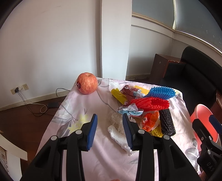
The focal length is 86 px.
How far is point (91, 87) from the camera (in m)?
0.30
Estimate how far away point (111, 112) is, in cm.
25.1
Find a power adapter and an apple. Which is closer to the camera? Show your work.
Power adapter: pixel (52, 104), depth ≈ 86.7 cm
Apple: pixel (87, 83), depth ≈ 28.6 cm
Comparison: 28.6 < 86.7
Closer to the camera: apple
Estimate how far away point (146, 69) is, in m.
1.27
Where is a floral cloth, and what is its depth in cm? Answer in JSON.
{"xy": [83, 106], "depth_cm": 28.0}
